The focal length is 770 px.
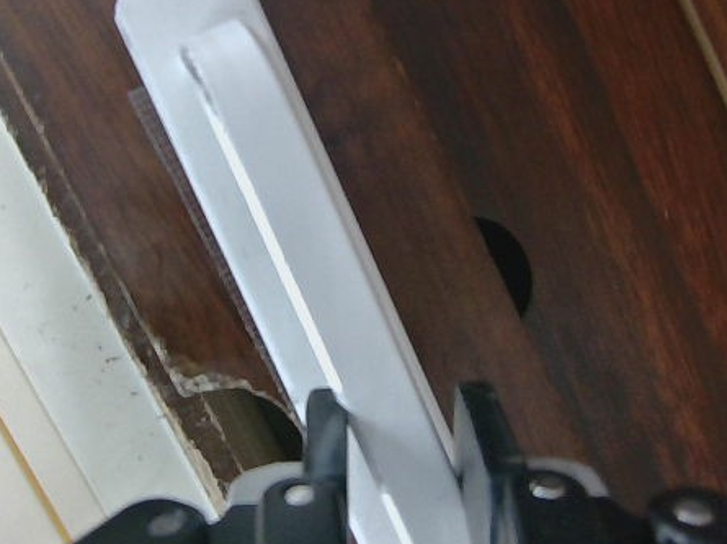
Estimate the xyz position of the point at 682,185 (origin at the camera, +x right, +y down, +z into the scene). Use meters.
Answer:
(0.097, -0.027, 0.235)

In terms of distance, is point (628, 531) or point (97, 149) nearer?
point (628, 531)

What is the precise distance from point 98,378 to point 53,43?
9.2cm

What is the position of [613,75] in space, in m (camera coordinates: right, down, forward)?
(0.075, -0.059, 0.228)

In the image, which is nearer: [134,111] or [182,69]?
[182,69]

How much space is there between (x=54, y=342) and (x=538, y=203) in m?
0.144

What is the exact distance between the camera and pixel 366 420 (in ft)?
0.489

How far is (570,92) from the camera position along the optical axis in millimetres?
226

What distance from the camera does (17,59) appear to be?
179mm

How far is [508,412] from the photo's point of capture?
0.653 feet

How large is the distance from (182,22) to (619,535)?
12.2 cm

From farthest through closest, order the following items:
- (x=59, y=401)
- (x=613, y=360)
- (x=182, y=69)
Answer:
(x=613, y=360)
(x=59, y=401)
(x=182, y=69)

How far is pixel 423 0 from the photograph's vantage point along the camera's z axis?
0.217 m

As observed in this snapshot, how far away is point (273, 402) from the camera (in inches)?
8.20

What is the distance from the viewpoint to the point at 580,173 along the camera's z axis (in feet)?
0.751

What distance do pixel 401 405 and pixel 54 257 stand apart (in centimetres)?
11.4

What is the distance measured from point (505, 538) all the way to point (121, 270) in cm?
11.8

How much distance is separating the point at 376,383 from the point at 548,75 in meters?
0.122

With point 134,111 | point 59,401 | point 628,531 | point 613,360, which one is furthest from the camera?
point 613,360

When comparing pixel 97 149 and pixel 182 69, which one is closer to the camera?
pixel 182 69

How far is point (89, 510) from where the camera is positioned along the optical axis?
0.218 metres

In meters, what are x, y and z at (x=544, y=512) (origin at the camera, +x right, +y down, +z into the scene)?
(0.024, 0.032, 0.106)

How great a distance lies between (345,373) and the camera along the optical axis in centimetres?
14.8
